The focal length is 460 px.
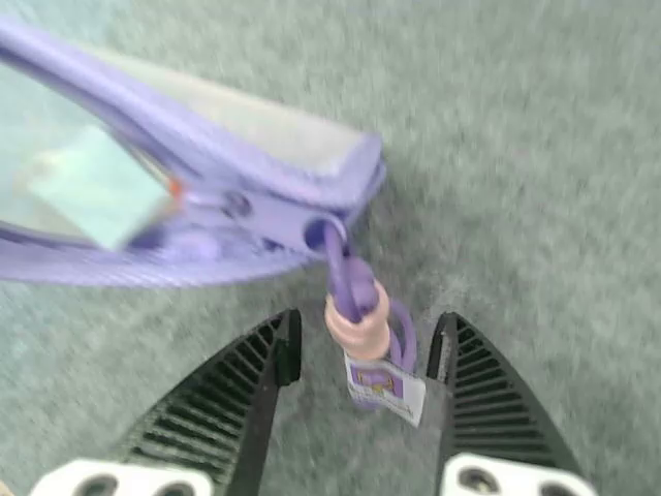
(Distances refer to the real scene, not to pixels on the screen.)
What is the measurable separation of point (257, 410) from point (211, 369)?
15 mm

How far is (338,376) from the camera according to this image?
226 mm

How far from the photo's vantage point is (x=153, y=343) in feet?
0.80

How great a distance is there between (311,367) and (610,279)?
154 mm

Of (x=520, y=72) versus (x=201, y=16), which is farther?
(x=201, y=16)

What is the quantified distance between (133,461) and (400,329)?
165mm

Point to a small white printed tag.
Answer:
(384, 391)

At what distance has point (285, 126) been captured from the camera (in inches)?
11.42

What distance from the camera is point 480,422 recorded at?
0.295 feet

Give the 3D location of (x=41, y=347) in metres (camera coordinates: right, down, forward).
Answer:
(-0.159, 0.053, 0.249)

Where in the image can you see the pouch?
[238,156]

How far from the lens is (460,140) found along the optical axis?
0.27 m

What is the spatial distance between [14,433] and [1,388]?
0.087 feet

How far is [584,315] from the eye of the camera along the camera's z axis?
22.5cm

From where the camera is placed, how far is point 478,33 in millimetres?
302

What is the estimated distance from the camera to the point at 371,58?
30.4 centimetres

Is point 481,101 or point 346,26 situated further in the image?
point 346,26

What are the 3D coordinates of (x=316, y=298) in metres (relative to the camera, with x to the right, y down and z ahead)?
(-0.012, 0.026, 0.244)

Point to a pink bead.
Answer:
(358, 319)

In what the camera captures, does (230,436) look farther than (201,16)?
No
